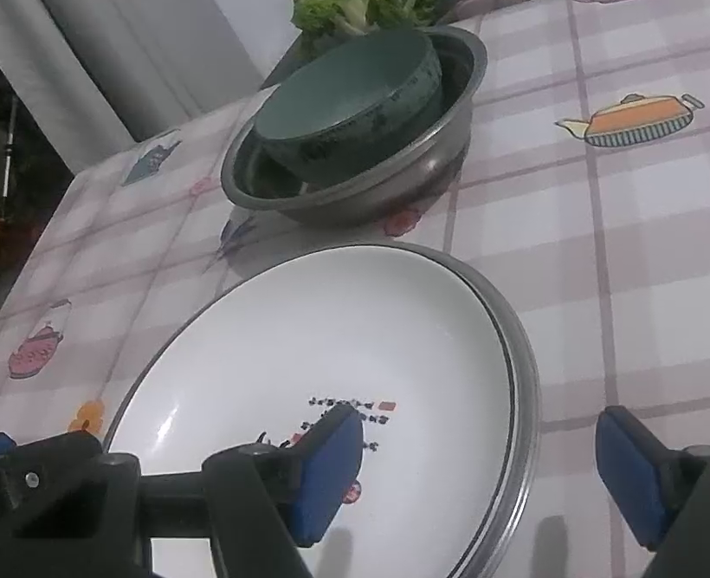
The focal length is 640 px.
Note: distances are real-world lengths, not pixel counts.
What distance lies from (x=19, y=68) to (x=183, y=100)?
20.66 inches

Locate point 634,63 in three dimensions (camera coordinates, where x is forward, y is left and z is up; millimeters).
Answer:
(346, -164, 136)

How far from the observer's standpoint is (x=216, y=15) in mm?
1696

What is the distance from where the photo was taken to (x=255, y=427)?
0.278 m

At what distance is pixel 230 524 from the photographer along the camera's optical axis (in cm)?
7.7

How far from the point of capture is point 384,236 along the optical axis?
0.346 meters

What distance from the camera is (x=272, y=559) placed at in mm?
69

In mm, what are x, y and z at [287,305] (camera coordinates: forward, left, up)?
(295, 31, -7)

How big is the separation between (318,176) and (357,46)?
114 mm

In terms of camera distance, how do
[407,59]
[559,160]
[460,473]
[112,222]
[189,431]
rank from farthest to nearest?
[112,222], [407,59], [559,160], [189,431], [460,473]

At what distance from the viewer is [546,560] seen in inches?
7.52

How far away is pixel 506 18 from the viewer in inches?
18.26

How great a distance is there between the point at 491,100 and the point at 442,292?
19.3cm

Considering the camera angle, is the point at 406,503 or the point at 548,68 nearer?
the point at 406,503

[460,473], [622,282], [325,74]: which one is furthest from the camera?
[325,74]

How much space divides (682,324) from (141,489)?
0.204 meters

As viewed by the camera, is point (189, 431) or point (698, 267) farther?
point (189, 431)

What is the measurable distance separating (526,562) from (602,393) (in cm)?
6.8

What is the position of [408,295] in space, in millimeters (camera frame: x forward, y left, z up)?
(260, -21, -3)

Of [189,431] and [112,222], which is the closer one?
[189,431]

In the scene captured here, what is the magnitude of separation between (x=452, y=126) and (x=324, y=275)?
0.346 feet

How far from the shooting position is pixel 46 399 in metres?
0.415

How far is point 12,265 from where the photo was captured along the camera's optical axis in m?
2.120
